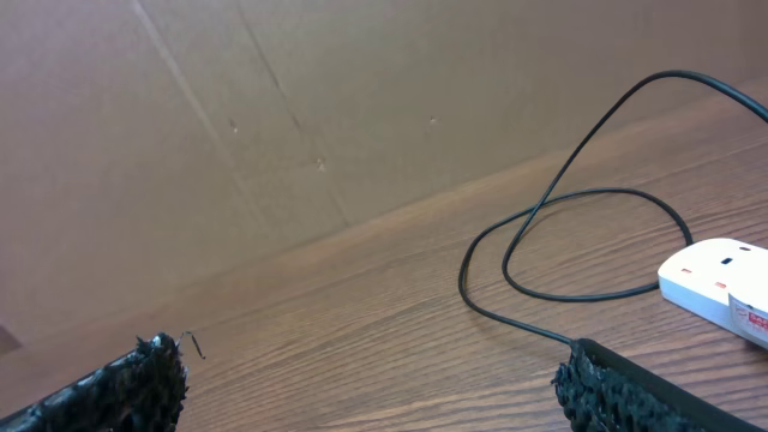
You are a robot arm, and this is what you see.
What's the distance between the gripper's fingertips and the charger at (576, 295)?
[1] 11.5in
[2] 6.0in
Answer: [1] 11.5in
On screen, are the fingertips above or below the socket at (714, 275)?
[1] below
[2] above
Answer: [1] below
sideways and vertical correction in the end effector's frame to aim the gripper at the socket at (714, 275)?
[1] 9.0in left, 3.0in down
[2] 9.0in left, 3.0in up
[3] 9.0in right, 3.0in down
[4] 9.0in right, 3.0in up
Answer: [3] 9.0in right, 3.0in down
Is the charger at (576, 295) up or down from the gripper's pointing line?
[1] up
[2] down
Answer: [2] down
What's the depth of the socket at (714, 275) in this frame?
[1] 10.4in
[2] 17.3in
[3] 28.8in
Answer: [1] 10.4in
